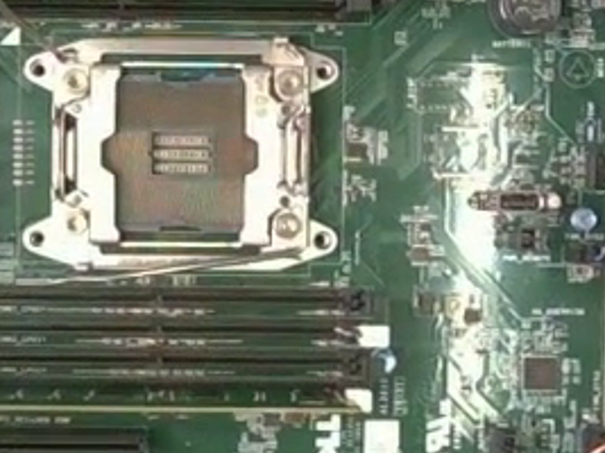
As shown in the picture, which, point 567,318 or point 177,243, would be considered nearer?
point 177,243

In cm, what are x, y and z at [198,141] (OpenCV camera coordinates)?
(-3.5, -2.8, 29.2)

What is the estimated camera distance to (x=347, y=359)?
300 millimetres

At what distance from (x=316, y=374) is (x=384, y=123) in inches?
3.41

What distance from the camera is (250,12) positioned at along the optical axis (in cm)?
29.3

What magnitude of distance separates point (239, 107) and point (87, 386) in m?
0.105

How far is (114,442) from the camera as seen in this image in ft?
0.942

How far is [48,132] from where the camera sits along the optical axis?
28.8cm

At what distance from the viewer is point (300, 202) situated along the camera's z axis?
296mm

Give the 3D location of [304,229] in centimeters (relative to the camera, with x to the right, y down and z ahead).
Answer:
(0.0, 0.1, 29.7)

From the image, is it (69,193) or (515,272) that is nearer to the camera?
(69,193)

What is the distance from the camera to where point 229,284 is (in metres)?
0.298

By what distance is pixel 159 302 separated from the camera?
29.2 centimetres

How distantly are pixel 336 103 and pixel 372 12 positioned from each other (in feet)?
0.106

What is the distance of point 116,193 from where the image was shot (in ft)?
0.948

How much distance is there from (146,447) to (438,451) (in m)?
0.099

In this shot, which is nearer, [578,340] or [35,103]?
[35,103]

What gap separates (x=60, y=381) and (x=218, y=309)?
5.8 centimetres

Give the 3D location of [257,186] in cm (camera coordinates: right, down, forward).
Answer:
(-1.5, -1.3, 29.4)

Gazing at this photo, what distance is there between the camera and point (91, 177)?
285 mm

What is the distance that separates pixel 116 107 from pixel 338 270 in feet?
0.300
